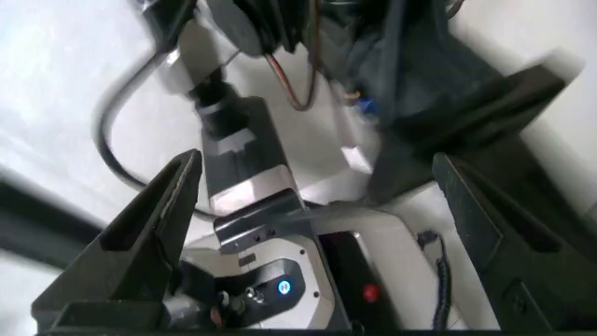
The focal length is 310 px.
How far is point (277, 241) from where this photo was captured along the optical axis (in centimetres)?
44.1

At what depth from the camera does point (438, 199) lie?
2.687 feet

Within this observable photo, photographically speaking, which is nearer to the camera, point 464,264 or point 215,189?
point 215,189

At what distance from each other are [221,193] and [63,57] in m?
0.449

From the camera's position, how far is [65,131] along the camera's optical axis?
0.702 meters

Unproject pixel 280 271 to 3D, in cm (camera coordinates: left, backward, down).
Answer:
(2.2, -42.1, 14.4)

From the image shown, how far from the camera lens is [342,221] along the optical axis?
672 mm

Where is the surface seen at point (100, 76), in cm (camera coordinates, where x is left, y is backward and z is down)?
(42.0, -64.2, -19.6)

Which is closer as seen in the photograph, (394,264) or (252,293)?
(252,293)

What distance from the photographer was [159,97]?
0.679 meters

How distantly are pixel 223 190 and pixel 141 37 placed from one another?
0.379 metres

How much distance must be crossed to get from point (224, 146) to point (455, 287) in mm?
608

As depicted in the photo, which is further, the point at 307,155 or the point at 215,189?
the point at 307,155

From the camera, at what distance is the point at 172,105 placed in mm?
698

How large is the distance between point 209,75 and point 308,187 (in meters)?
0.630

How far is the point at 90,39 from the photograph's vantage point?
59.7 centimetres

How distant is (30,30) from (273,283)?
0.647 meters

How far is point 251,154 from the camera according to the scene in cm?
52.7

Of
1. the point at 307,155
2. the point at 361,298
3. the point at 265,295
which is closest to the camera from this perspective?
the point at 265,295

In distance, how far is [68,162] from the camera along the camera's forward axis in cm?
75.9

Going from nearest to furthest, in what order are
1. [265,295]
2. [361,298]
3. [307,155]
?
[265,295] → [361,298] → [307,155]

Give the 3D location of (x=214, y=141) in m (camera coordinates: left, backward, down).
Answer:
(0.155, -0.570, -0.049)

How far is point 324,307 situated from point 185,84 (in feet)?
1.208
